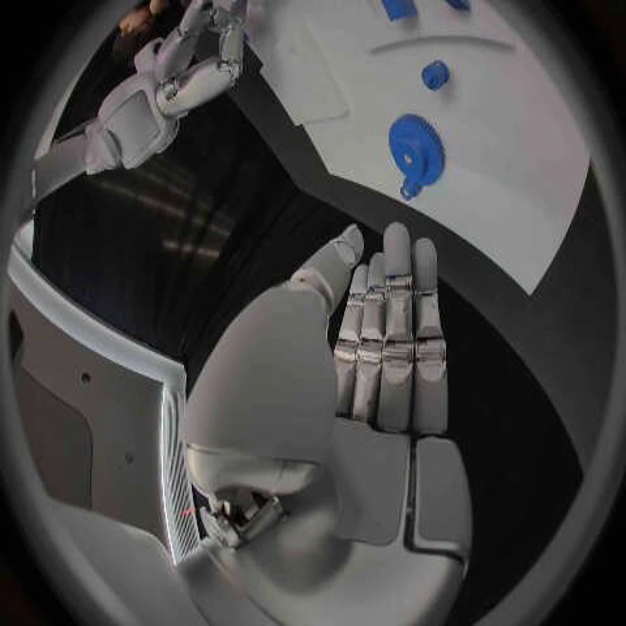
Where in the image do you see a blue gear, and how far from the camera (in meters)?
(416, 149), 0.112 meters

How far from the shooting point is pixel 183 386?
122.6 centimetres

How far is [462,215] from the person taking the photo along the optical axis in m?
0.135

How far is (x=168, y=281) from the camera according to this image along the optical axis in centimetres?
94.6

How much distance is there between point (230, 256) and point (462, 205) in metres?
1.199

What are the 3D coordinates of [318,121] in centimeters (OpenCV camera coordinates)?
(0.5, -24.1, 21.8)

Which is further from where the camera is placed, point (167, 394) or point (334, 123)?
point (167, 394)

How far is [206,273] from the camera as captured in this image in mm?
1061

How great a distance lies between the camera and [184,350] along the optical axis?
1.356 metres

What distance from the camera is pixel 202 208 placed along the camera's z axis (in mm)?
798

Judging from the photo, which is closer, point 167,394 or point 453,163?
point 453,163

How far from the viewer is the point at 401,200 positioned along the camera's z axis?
0.213m

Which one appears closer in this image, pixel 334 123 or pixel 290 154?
pixel 334 123

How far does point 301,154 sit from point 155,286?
3.907ft

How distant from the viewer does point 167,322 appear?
112.1 cm

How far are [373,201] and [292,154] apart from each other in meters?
0.276

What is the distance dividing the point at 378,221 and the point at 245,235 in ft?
3.080

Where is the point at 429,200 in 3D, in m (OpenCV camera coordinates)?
(0.131, -0.105, 0.164)
